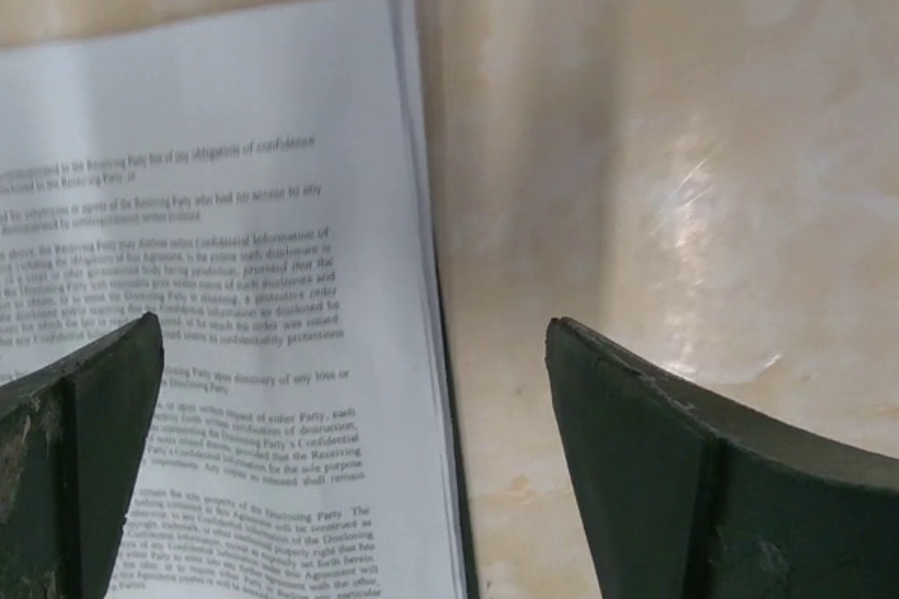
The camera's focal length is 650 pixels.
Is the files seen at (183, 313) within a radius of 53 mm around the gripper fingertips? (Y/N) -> N.
